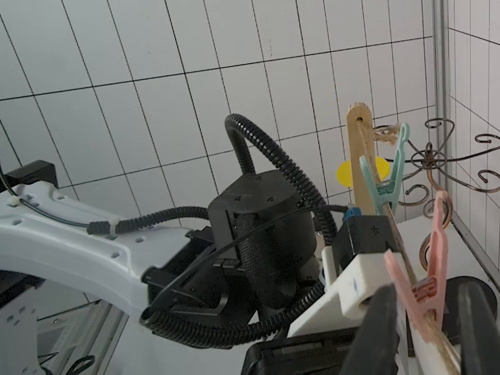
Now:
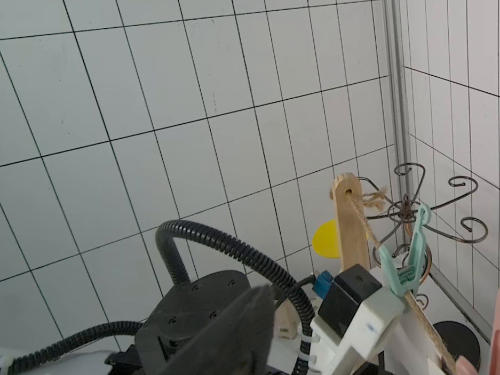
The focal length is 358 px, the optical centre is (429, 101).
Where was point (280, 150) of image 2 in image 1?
[327, 98]
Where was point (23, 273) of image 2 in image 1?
[119, 175]
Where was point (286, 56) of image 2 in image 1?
[336, 10]
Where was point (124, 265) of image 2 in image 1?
[194, 182]
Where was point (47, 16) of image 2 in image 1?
out of view
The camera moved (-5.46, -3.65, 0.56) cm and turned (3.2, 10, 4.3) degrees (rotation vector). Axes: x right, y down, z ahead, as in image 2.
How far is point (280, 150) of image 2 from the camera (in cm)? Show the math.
Same point in image 1: (327, 98)
Lens distortion: small
Corrected for the turn = (327, 98) rotated by (-3.2, -10, -4.3) degrees = (256, 129)
Disparity in x = 256 - 280 = -24 px
Pixels from centre = 256 - 429 = -173 px
Depth = (focal length * move right - pixels from centre * move ahead) / disparity = (358 * (-5.46) - (-173) * 0.56) / (-24) = (-1954.68 - (-96.88)) / (-24) = -1857.8 / (-24) = 77.4 cm
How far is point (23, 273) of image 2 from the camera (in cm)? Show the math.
Same point in image 1: (119, 175)
Lens distortion: small, but non-square pixels can throw off triangulation
Depth by eye: about 56.8 cm
